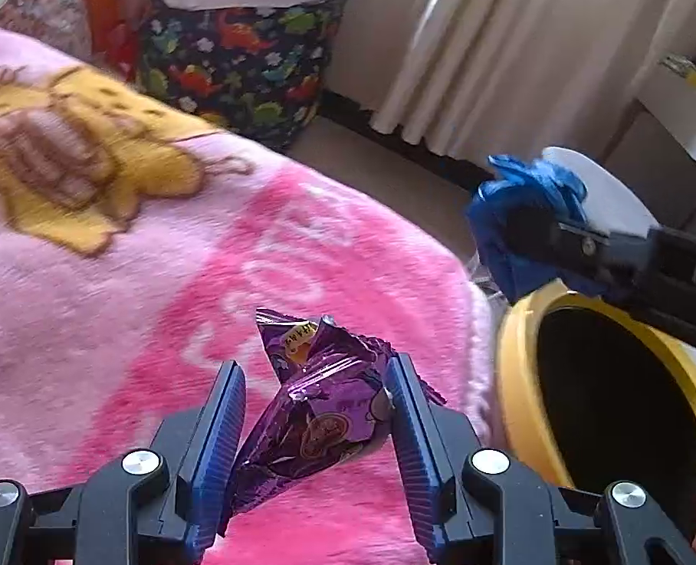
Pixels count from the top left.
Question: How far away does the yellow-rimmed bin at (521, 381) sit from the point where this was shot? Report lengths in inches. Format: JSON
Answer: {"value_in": 9.3}

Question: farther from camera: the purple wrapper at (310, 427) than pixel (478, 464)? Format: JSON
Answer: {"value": true}

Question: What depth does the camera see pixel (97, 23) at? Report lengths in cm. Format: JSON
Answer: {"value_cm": 115.9}

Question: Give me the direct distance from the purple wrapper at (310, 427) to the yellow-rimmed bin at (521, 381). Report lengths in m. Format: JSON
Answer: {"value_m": 0.164}

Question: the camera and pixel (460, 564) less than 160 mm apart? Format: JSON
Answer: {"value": true}

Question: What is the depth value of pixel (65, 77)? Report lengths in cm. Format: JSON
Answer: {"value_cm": 28.5}

